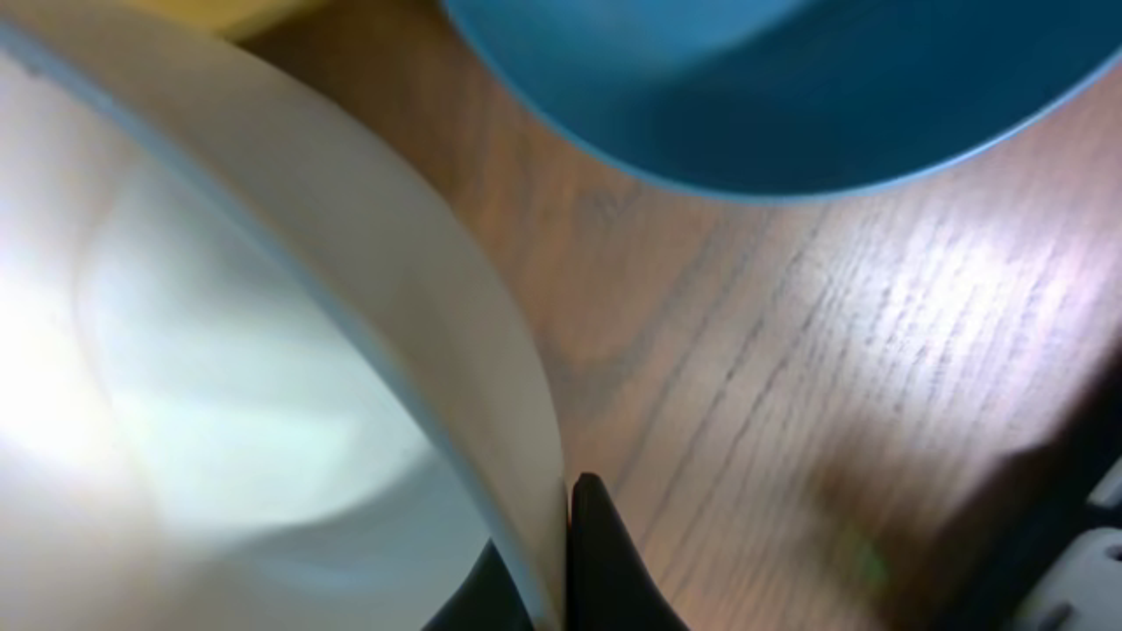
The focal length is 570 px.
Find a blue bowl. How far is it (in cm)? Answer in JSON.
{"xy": [754, 99], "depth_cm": 17.1}
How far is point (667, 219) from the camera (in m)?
0.202
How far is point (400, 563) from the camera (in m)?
0.142
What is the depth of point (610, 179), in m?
0.198
